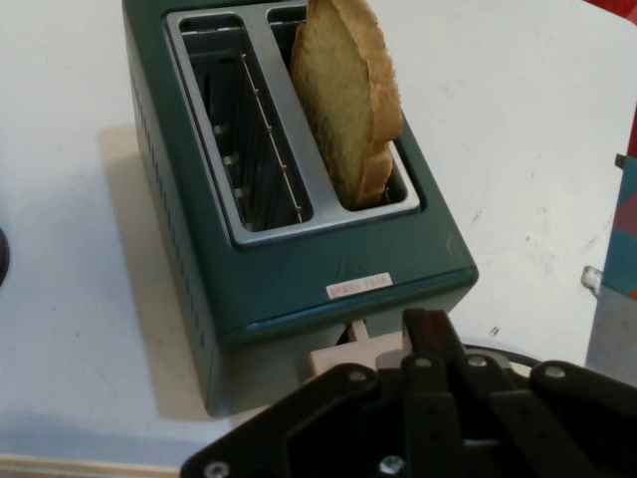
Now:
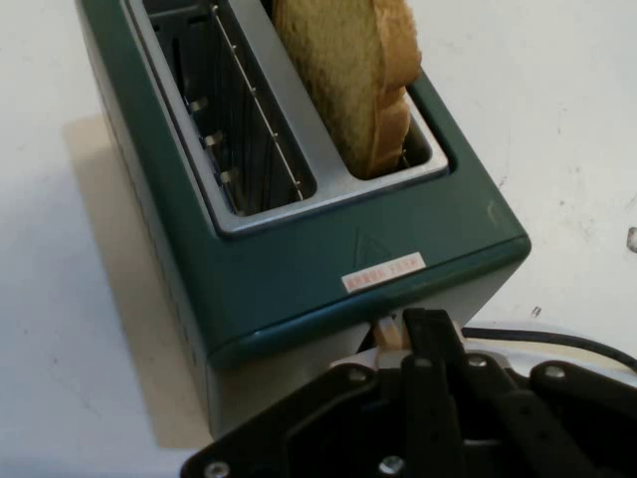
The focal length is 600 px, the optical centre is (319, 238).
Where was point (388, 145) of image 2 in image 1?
[373, 185]
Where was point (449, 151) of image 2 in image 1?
[421, 194]
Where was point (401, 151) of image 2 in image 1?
[384, 190]
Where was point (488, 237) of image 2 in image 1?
[444, 265]
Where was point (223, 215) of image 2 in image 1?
[237, 229]
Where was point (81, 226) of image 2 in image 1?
[107, 222]
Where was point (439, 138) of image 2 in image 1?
[415, 183]
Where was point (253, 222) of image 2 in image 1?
[260, 237]
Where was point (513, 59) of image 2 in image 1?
[499, 106]
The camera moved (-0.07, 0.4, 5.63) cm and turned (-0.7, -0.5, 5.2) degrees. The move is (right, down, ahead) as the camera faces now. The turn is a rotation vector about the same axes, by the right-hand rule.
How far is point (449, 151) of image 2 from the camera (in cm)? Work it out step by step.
Same point in image 1: (421, 194)
Lens distortion: small
Corrected for the turn = (421, 194) rotated by (0.7, 0.5, -5.2) degrees = (422, 177)
Shift in x = 422 - 449 = -27 px
Pixels from centre = 422 - 319 = 103 px
Depth = (focal length * move right - pixels from centre * move ahead) / shift = (600 * (-0.07) - 103 * 5.63) / (-27) = (-42 - 579.89) / (-27) = -621.89 / (-27) = 23.0 cm
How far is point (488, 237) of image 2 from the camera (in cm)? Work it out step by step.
Same point in image 1: (444, 265)
Lens distortion: small
Corrected for the turn = (444, 265) rotated by (0.7, 0.5, -5.2) degrees = (451, 246)
Shift in x = 451 - 488 = -37 px
Pixels from centre = 451 - 319 = 132 px
Depth = (focal length * move right - pixels from centre * move ahead) / shift = (600 * (-0.07) - 132 * 5.63) / (-37) = (-42 - 743.16) / (-37) = -785.16 / (-37) = 21.2 cm
